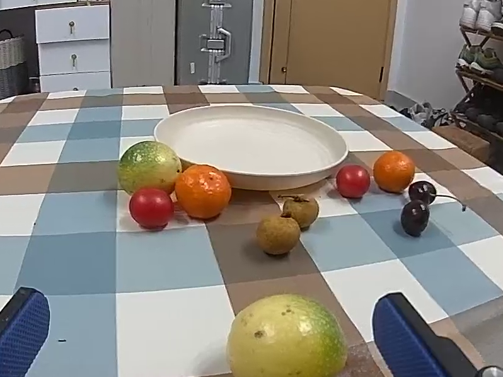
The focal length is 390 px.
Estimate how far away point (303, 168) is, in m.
0.38
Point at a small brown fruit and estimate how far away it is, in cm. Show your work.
Position in the image: (277, 235)
Edge pixels: (256, 235), (299, 235)
Span in pixels = 299 - 256 = 43 px
Physical span ≈ 2.9 cm
Distance from the camera = focal length · physical span / span in pixels = 390 · 2.9 / 43 = 26.3 cm
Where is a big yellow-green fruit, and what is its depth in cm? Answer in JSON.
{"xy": [284, 343], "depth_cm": 14.1}
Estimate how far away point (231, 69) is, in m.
1.76
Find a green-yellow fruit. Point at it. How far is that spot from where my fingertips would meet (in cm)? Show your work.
Where the fingertips would meet: pixel (208, 280), depth ≈ 13.1 cm
Green-yellow fruit: pixel (148, 164), depth ≈ 29.2 cm
Ahead = object depth - fingertip depth = 29.2 - 13.1 = 16.1 cm
Right of the fingertips ≈ -4.6 cm
Down from the fingertips ≈ -4.6 cm
Total distance = √(ahead² + right² + down²) = √(16.1² + (-4.6)² + (-4.6)²) = 17.4 cm
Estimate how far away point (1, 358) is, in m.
0.08
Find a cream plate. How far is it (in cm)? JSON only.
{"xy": [267, 150], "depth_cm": 41.6}
